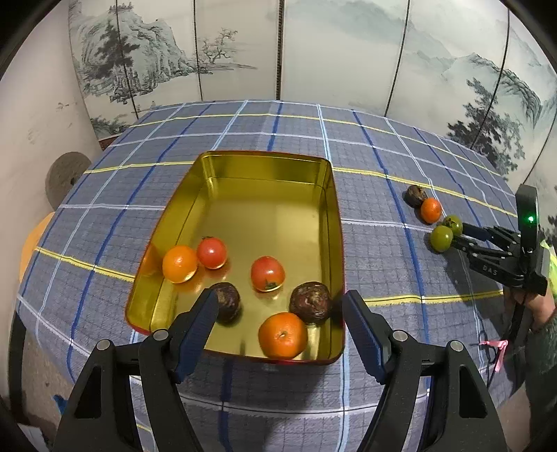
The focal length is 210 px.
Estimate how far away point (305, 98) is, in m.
0.788
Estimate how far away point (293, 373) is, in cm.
15.6
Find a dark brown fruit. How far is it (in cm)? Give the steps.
Location: (310, 298)
Endpoints: (310, 281), (310, 323)
Apparent size = 323 - 281 = 42 px
Physical size ≈ 3.7 cm
Depth = focal length · physical size / apparent size = 210 · 3.7 / 42 = 18.5 cm
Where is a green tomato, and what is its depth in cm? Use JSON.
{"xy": [441, 236], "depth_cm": 21.8}
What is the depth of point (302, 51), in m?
0.611
